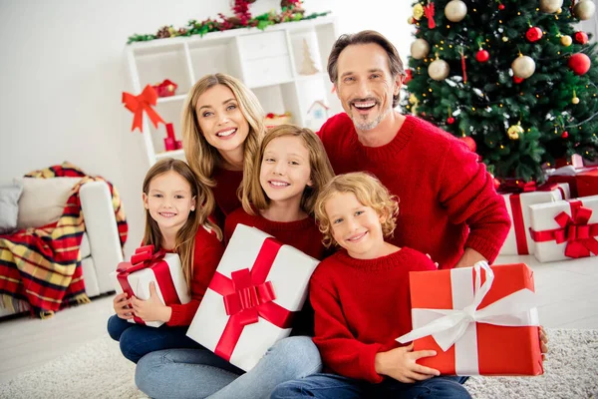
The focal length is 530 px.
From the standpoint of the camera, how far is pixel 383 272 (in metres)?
1.42

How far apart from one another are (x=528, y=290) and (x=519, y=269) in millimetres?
53

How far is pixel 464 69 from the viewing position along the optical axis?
286cm

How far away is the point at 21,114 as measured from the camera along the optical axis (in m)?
4.23

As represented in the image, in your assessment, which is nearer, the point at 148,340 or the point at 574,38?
the point at 148,340

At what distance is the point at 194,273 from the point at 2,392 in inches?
43.0

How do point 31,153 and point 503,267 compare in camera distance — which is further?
point 31,153

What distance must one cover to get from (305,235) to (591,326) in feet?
3.64

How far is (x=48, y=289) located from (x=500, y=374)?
113 inches

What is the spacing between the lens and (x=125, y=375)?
2.13m

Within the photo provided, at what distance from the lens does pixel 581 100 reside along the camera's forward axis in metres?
2.85

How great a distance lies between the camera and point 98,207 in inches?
135

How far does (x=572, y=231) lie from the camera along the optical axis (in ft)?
8.77

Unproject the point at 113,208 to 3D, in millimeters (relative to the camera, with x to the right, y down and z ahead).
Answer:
(-1230, 63, 3525)

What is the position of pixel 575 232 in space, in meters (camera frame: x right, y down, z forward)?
(1.39, 0.17, 2.67)

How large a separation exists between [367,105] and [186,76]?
300 cm

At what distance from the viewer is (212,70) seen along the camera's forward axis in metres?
4.57

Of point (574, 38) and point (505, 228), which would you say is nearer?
point (505, 228)

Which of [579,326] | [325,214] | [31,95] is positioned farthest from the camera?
[31,95]

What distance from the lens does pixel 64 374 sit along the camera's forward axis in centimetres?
225

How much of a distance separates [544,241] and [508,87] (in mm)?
844

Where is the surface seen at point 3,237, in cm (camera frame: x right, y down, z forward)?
(-182, 24, 328)

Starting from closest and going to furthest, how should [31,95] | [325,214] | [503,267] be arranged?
1. [503,267]
2. [325,214]
3. [31,95]
